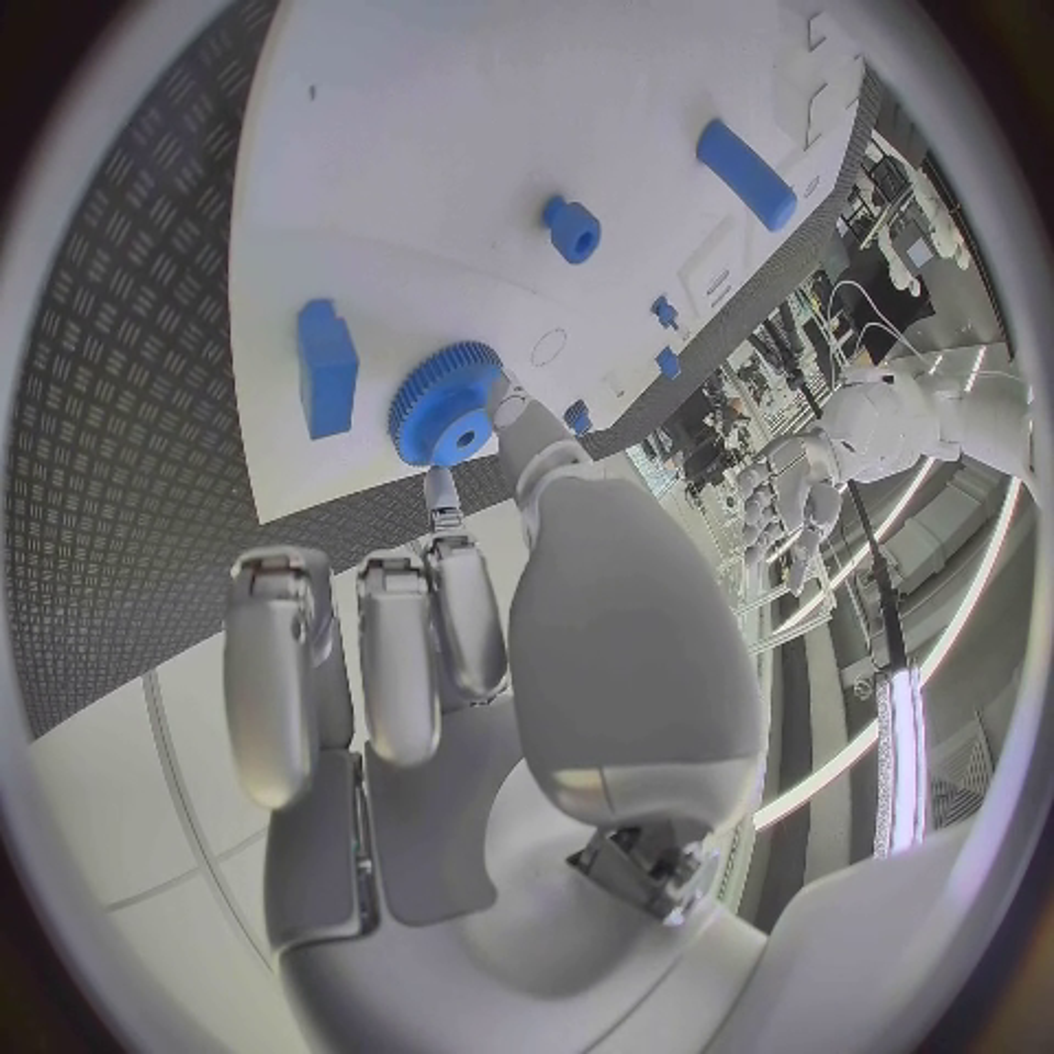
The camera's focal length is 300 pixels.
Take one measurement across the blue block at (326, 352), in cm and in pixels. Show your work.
Real size ≈ 3.1 cm
Edges: (322, 298), (334, 434)
Apparent size = sqrt((334 - 322)^2 + (434 - 298)^2) = 137 px
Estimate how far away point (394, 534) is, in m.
0.23
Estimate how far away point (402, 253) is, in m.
0.07
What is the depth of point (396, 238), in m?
0.06
